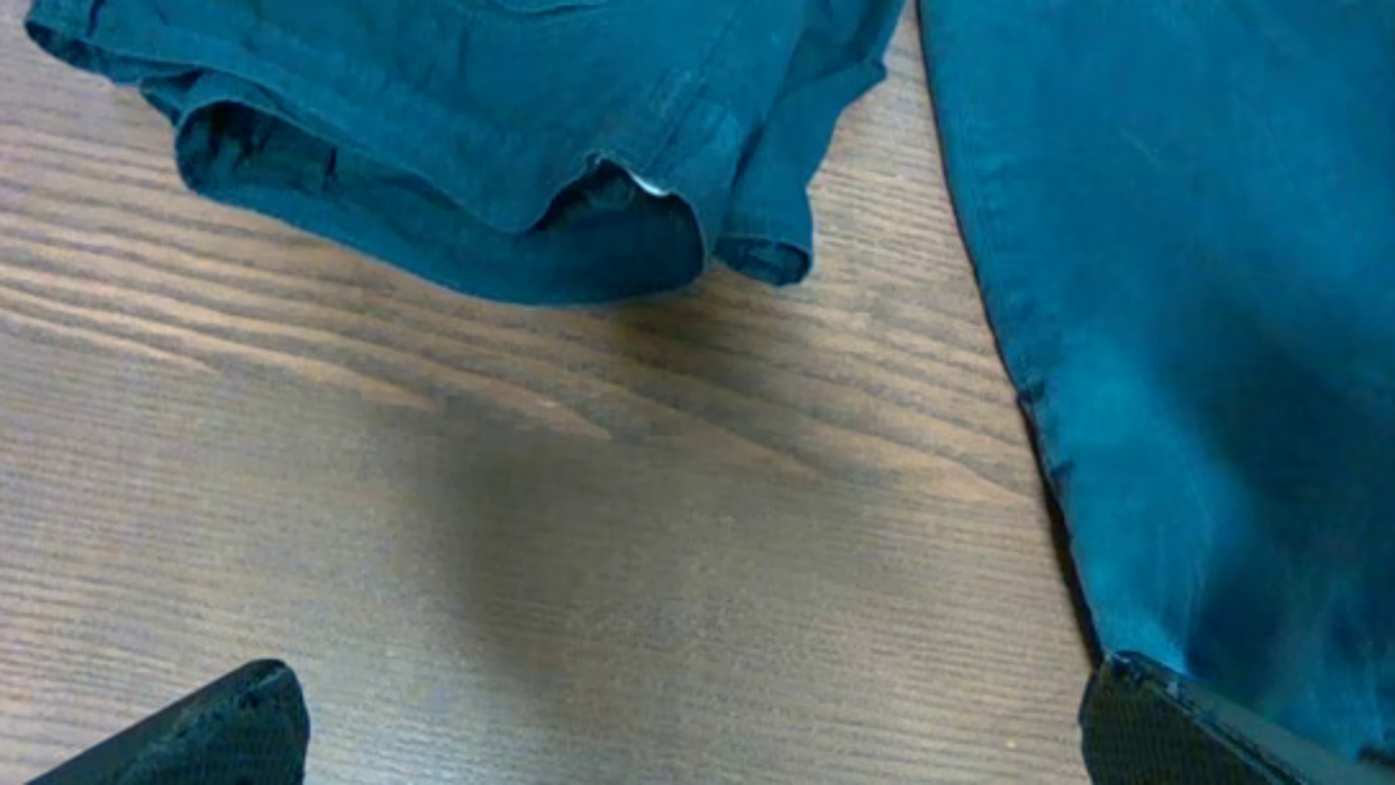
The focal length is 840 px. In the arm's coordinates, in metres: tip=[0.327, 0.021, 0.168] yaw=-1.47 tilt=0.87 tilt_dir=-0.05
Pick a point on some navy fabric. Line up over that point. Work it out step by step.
Navy fabric: pixel (526, 114)
Where the gripper would land: (591, 737)
Gap right in the image ~ -0.038 m
Gap up in the image ~ 0.211 m
Image right, in the arm's axes = (cos(yaw), sin(yaw)) = (cos(-1.47), sin(-1.47)) = (0.101, -0.995)
Image up, in the arm's axes = (-sin(yaw), cos(yaw)) = (0.995, 0.101)
Move = gap right * image right + gap up * image up = -0.038 * (0.101, -0.995) + 0.211 * (0.995, 0.101) = (0.206, 0.059) m
Goal = tip + move = (0.327, 0.021) + (0.206, 0.059) = (0.533, 0.080) m
Length of the move = sqrt(0.206**2 + 0.059**2) = 0.214 m
Lined up already (within 0.02 m)? 0.214 >= 0.02, so no
